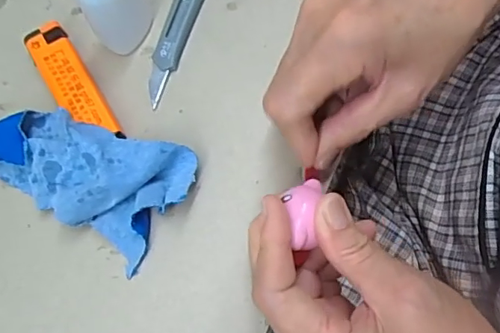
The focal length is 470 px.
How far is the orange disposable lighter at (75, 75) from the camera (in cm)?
26.2
